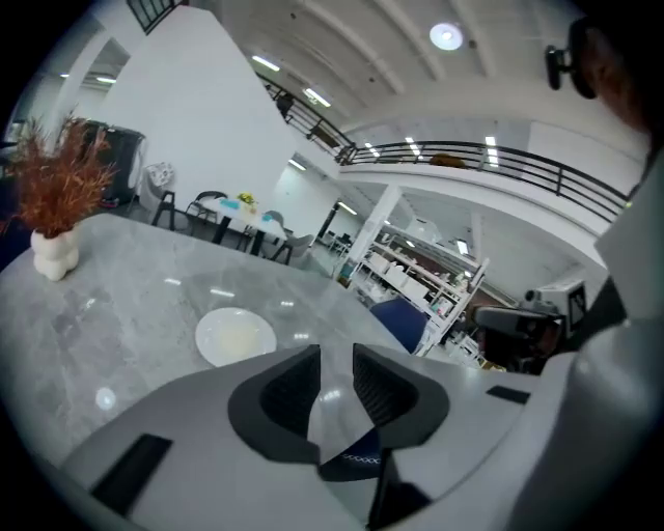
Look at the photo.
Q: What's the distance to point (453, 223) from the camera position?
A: Estimated at 3.17 m.
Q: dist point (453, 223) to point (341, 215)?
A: Best guess: 3.81 m.
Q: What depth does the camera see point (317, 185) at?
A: 5.09 m from the camera.
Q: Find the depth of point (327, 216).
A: I'd estimate 5.81 m.
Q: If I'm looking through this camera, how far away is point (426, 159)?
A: Roughly 2.81 m.
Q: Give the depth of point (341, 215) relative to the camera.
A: Its depth is about 5.80 m.
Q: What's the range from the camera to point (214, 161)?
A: Estimated at 1.84 m.
